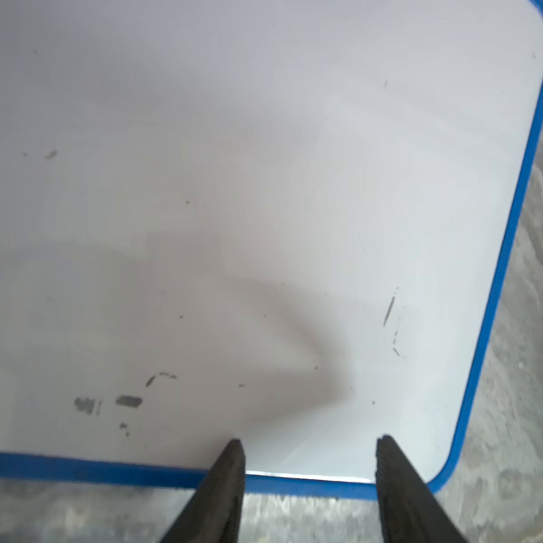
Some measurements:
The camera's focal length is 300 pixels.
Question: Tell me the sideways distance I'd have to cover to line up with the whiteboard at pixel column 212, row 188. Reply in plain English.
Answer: The TCP must translate sideways to align with the whiteboard at pixel column 212, row 188, by 3.0 cm to the left.

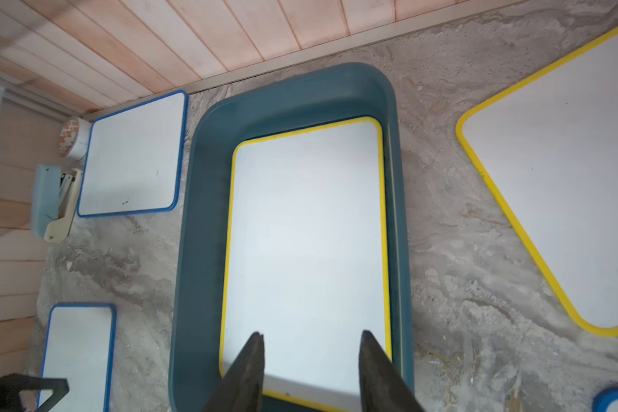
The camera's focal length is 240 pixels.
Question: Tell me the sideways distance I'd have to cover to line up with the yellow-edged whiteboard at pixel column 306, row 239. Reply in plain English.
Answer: The TCP must translate sideways to align with the yellow-edged whiteboard at pixel column 306, row 239, by 1.0 cm to the left.

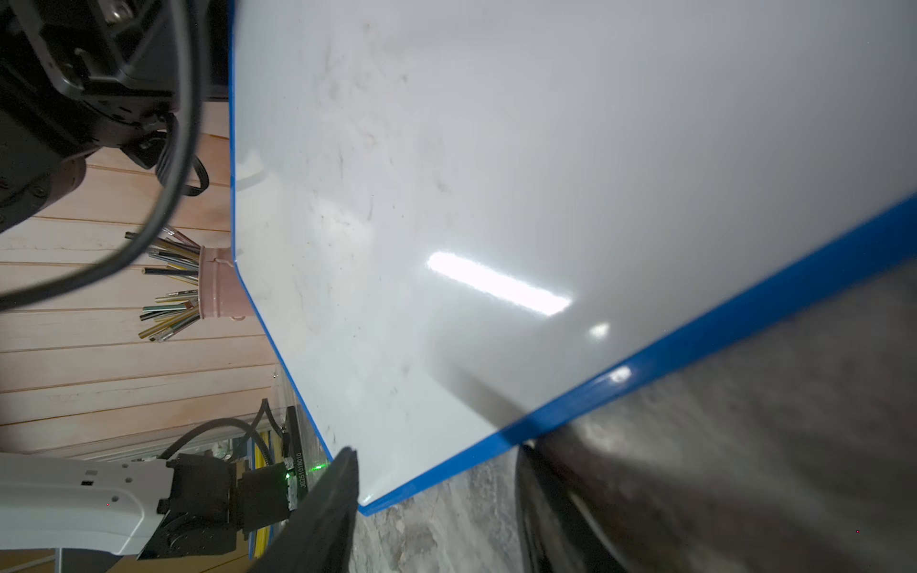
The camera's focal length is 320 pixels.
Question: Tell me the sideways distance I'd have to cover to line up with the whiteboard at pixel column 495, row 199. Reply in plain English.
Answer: The TCP must translate sideways to align with the whiteboard at pixel column 495, row 199, by 1.3 cm to the right.

